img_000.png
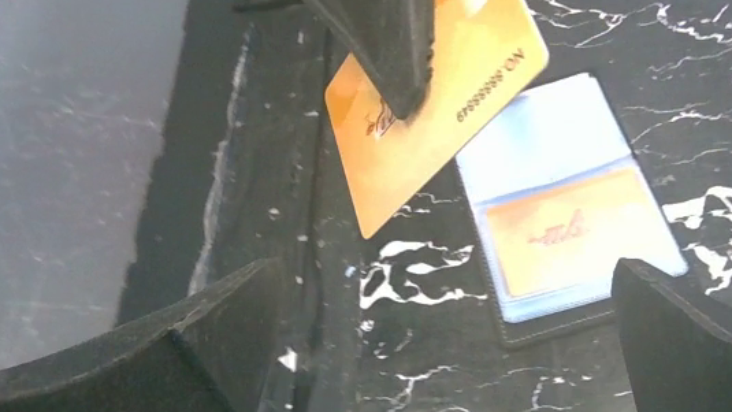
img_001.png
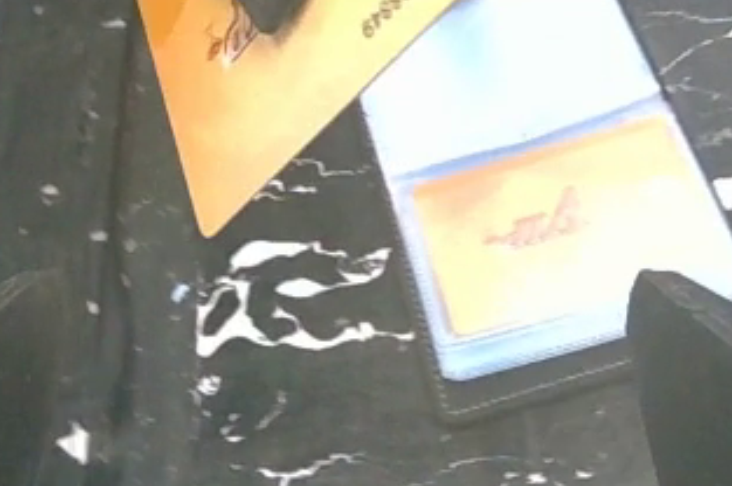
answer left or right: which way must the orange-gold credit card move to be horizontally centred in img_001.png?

left

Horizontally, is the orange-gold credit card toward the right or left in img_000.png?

right

